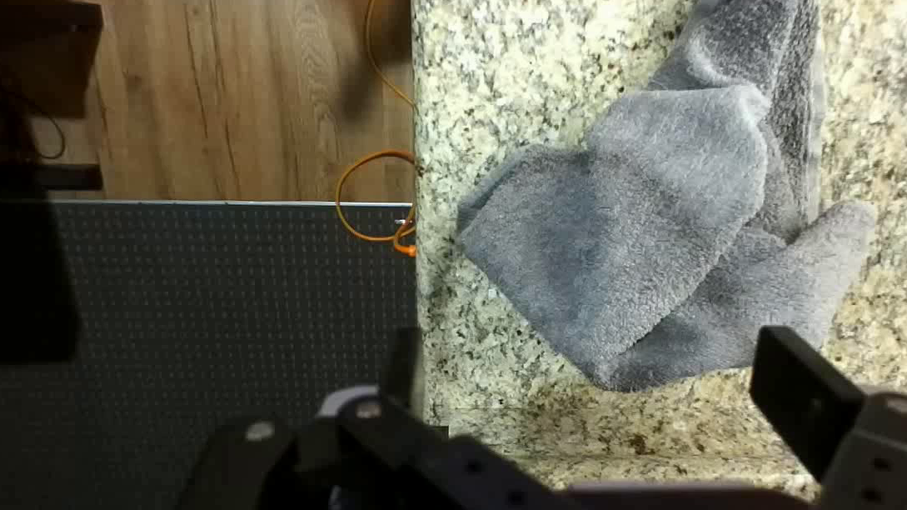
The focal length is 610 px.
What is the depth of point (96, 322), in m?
1.466
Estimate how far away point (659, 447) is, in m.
0.540
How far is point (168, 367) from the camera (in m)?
1.515
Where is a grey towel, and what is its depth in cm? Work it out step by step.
Location: (643, 236)
Edges: (619, 99), (822, 339)
Apparent span = √((822 - 619)² + (339 - 99)²) = 314 px
Actual span ≈ 20.7 cm
Depth = focal length × actual span / apparent span = 610 × 20.7 / 314 = 40.2 cm
